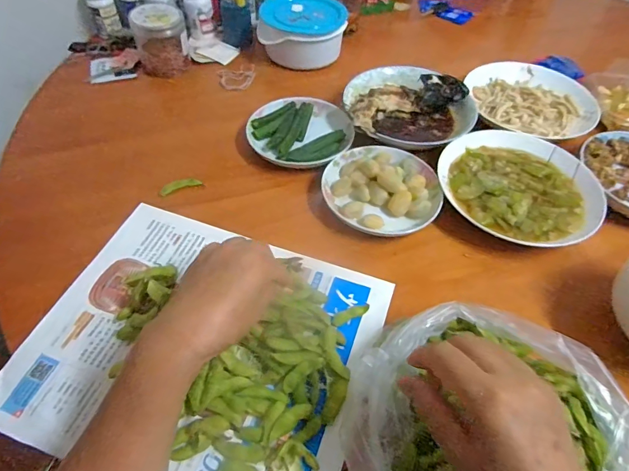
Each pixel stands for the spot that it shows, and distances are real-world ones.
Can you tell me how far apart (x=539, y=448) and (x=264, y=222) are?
14.64 inches

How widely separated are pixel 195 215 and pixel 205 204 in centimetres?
2.3

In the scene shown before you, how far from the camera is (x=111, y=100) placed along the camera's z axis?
65.8cm

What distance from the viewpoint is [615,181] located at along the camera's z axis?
56.3 cm

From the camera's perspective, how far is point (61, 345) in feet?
1.330

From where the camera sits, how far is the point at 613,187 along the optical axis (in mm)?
554

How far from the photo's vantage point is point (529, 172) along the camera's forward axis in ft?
1.847

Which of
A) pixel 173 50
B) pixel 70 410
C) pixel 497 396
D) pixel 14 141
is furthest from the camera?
pixel 173 50

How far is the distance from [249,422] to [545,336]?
286 mm

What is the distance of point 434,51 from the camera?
3.634 ft

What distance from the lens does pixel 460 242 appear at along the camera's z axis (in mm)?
501

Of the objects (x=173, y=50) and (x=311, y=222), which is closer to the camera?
(x=311, y=222)

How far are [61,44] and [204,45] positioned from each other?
0.984 feet

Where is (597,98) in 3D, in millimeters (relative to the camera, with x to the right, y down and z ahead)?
(478, -231, 685)

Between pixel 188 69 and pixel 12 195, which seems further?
pixel 188 69

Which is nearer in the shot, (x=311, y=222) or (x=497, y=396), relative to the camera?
(x=497, y=396)

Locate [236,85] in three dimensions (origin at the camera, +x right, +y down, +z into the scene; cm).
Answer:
(-13.6, -26.2, 70.5)

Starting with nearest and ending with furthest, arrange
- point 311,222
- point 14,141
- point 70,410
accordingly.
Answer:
point 70,410 < point 311,222 < point 14,141

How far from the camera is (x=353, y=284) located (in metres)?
0.455

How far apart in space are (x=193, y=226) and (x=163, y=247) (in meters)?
0.045

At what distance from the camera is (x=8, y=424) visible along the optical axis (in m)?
0.360

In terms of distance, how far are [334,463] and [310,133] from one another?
17.38 inches

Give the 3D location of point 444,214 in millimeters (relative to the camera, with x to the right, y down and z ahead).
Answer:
(163, -26, 506)
